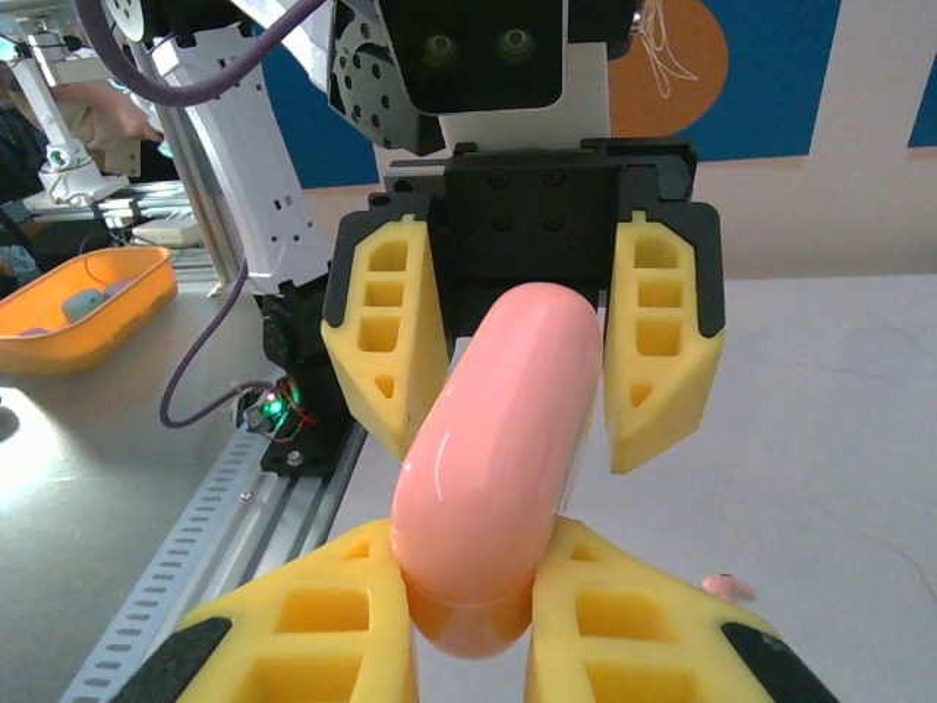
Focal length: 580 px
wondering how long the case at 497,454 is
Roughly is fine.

Around 6 centimetres.

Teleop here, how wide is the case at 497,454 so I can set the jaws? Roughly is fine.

Around 2 centimetres.

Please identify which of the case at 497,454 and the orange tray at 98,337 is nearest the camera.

The case.

